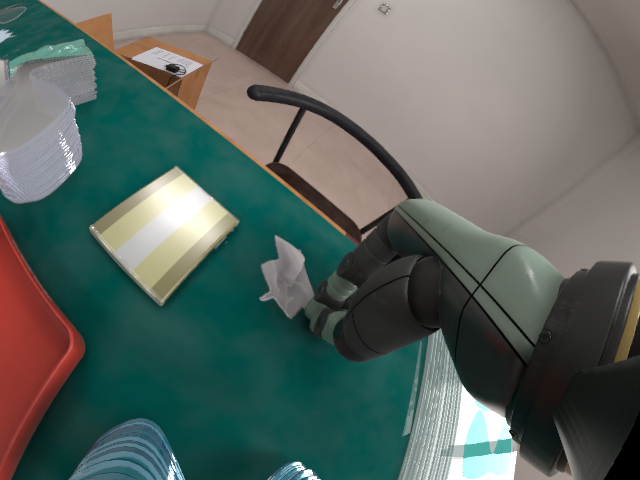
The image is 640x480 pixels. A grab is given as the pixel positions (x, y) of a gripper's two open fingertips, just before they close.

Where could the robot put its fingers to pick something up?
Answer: [[132, 192], [208, 264]]

